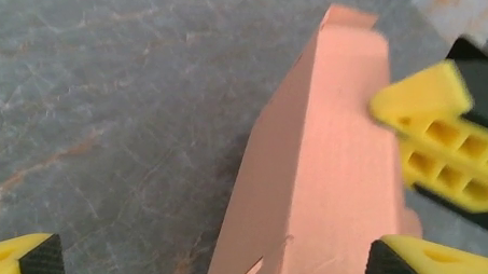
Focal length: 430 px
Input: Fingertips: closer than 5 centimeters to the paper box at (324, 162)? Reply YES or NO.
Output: NO.
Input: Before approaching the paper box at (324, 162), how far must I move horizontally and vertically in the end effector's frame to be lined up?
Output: Right 4.1 centimeters, down 2.1 centimeters.
